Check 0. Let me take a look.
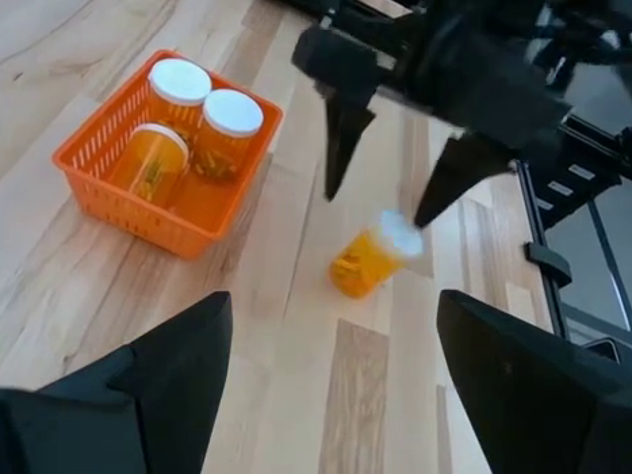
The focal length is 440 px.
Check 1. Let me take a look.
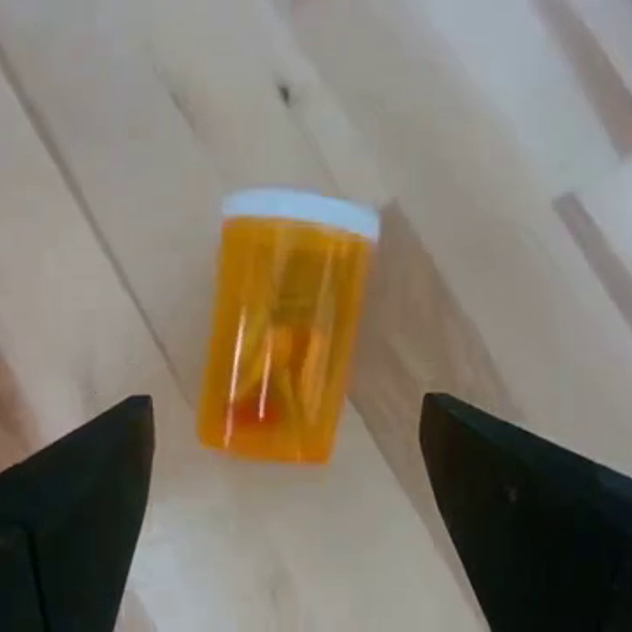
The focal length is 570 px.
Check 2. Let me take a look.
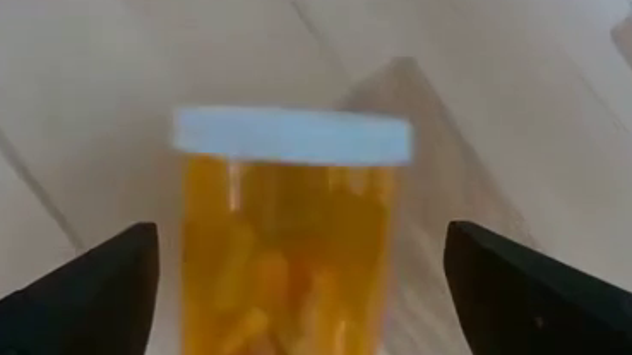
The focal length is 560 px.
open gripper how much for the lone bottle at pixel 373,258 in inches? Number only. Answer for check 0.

1.6

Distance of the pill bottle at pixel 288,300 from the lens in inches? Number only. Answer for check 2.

4.8

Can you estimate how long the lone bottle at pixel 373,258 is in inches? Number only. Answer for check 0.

3.1

